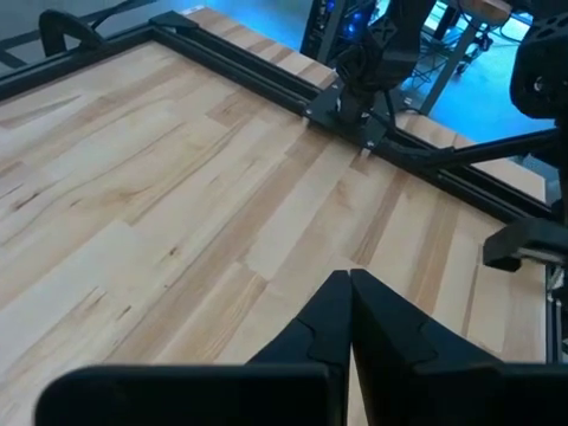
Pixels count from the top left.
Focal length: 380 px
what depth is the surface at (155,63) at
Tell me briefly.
The surface at (155,63) is at a depth of 63.4 centimetres.
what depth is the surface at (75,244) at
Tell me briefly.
The surface at (75,244) is at a depth of 39.5 centimetres.
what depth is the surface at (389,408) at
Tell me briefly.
The surface at (389,408) is at a depth of 6.7 centimetres.
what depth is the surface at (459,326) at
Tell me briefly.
The surface at (459,326) is at a depth of 42.2 centimetres.
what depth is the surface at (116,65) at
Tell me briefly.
The surface at (116,65) is at a depth of 60.5 centimetres.
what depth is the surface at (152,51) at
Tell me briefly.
The surface at (152,51) is at a depth of 65.5 centimetres.
